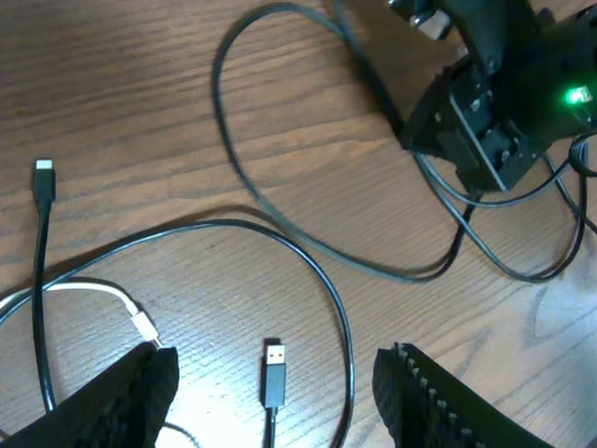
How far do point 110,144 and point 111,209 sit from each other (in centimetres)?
3.8

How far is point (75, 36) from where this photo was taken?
224mm

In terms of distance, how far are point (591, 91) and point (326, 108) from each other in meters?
0.156

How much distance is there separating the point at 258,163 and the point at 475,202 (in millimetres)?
196

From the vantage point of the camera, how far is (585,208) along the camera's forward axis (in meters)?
0.417

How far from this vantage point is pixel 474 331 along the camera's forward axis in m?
0.347

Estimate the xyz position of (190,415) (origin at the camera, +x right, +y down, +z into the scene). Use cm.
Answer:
(-6.6, 11.7, 24.3)

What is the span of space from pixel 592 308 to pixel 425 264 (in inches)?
8.65

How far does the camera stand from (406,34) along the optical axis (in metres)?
0.329

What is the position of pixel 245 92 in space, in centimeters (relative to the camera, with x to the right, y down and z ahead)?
(-3.5, -8.7, 26.8)

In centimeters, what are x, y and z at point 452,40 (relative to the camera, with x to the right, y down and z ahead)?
(13.1, -15.7, 35.1)

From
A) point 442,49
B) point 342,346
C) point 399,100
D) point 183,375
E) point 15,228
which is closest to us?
point 15,228

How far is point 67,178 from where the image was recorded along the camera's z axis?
0.719 ft

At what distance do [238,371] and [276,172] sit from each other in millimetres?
133

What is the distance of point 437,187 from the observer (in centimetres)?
33.4

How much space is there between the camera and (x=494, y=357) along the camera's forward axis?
0.355 m

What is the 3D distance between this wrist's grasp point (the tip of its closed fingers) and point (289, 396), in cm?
19.5

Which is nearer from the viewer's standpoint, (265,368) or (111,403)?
(111,403)

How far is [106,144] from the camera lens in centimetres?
22.9

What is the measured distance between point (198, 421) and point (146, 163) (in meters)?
0.160

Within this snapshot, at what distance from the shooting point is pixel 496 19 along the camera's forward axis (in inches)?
8.52

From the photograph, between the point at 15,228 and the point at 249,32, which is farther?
the point at 249,32

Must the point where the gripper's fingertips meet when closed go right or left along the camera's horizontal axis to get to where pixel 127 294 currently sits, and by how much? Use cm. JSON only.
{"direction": "left", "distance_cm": 9.4}

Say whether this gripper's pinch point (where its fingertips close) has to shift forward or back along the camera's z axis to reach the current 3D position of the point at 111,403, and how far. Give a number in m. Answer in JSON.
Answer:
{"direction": "back", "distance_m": 0.030}

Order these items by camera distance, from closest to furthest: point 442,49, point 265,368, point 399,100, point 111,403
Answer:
point 111,403, point 265,368, point 399,100, point 442,49

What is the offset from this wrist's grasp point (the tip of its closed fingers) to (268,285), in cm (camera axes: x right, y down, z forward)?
(-1.4, 0.7, 17.3)
